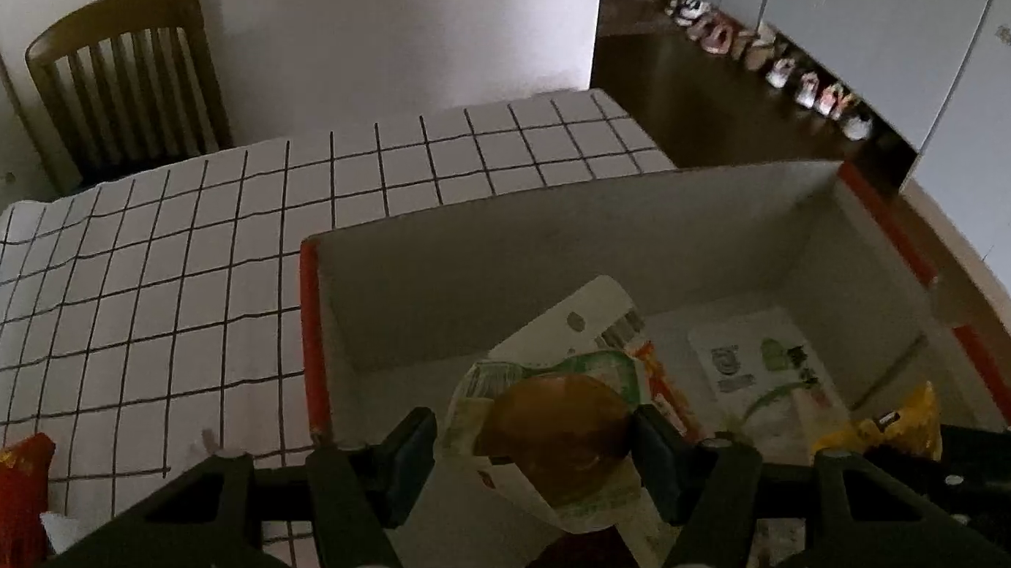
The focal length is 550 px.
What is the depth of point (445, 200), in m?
0.378
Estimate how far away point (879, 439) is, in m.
0.166
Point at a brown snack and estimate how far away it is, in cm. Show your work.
Position in the image: (558, 425)
Edges: (503, 393), (613, 469)
Apparent size = √((613 - 503)² + (469 - 393)²) = 134 px
Actual size ≈ 3.6 cm
Depth = focal length × actual size / apparent size = 550 × 3.6 / 134 = 14.8 cm
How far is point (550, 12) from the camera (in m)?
1.046
